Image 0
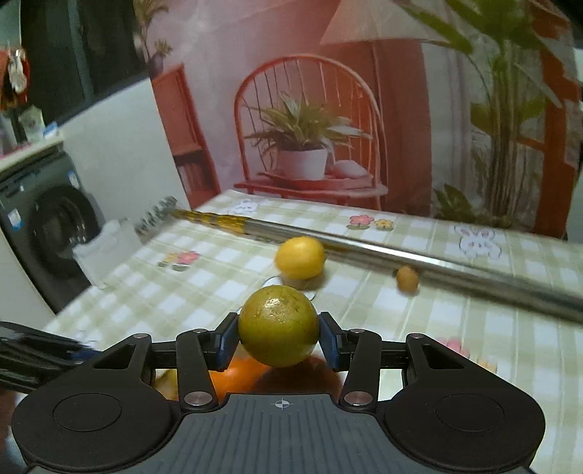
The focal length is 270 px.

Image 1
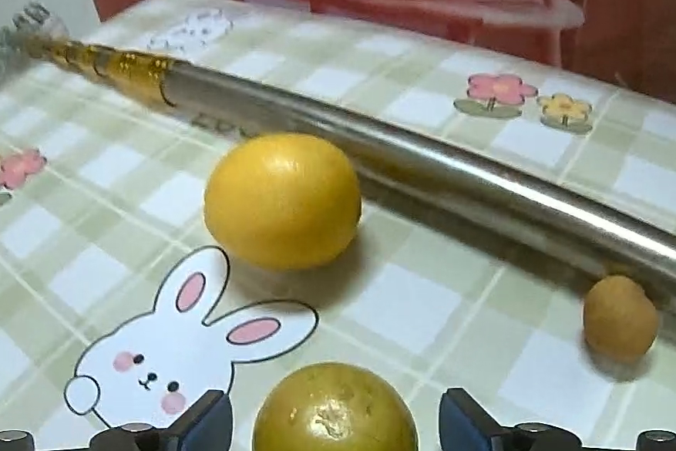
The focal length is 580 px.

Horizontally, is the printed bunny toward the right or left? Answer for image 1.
left

